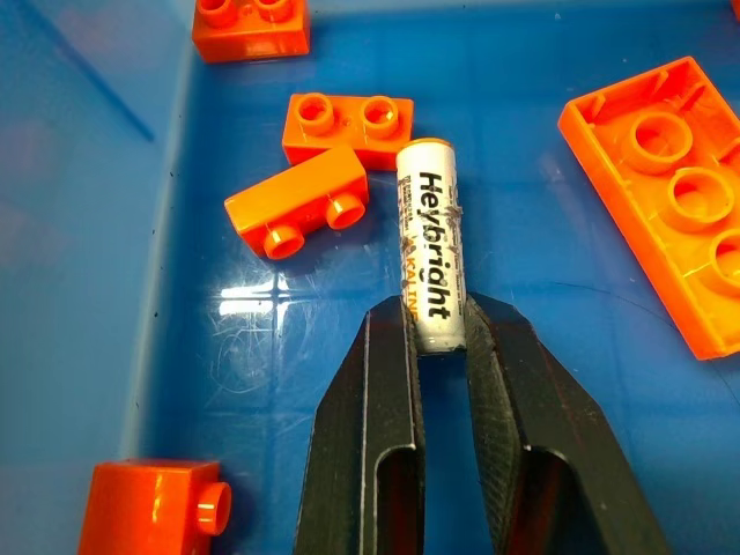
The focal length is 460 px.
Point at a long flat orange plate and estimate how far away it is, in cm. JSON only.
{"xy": [670, 191], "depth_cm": 10.2}
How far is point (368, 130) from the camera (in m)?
0.118
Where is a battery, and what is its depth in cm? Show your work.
Position in the image: (430, 245)
Opposite edges: (426, 139), (436, 352)
Size in the image = √((436 - 426)² + (352 - 139)²) = 213 px
Actual size ≈ 4.9 cm
Distance from the camera = focal length · actual size / size in the image = 460 · 4.9 / 213 = 10.6 cm
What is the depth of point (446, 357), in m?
0.111
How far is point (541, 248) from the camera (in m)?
0.117
